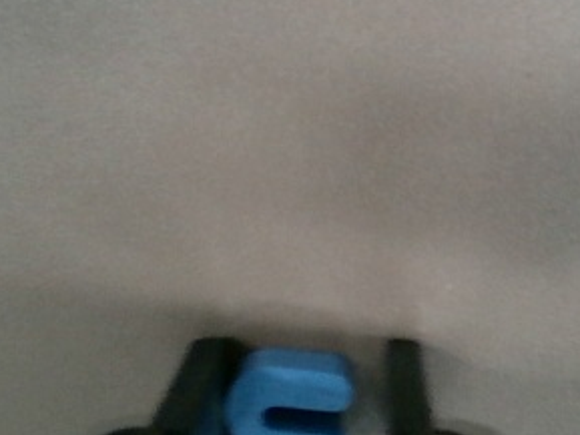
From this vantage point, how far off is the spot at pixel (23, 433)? 171 millimeters
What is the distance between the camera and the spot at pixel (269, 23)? 139 millimeters
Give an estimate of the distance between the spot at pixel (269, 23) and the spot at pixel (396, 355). 68 millimeters
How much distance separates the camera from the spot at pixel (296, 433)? 154 millimeters
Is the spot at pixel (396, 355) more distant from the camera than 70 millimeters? yes
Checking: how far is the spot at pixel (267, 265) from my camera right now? 154 millimeters
